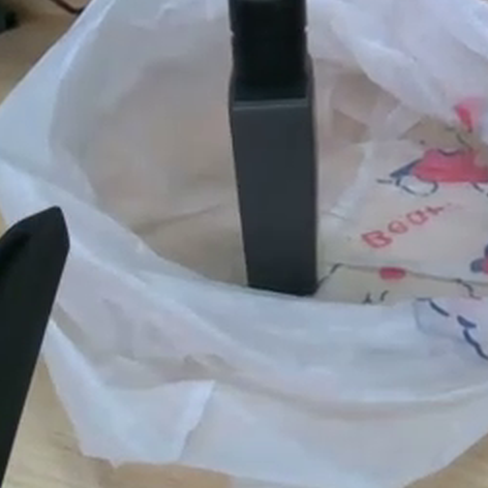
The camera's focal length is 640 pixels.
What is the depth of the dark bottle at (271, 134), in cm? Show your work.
Physical span ≈ 3.3 cm
Edge pixels: (232, 136), (315, 132)
Span in the image = √((315 − 232)² + (136 − 132)²) = 83 px
Depth = focal length × physical span ÷ span in the image = 640 × 3.3 ÷ 83 = 25.4 cm
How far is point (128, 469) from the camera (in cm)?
23.9
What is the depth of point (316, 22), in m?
0.368
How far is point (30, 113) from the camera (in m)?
0.252
